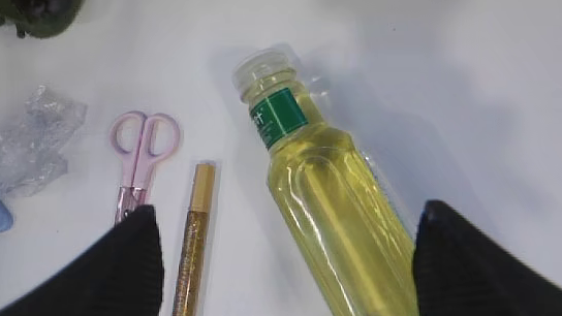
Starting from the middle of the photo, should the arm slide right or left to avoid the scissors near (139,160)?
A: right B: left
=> A
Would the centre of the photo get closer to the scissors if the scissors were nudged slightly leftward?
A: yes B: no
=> B
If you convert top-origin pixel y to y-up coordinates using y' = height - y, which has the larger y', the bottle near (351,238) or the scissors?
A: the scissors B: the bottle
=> A
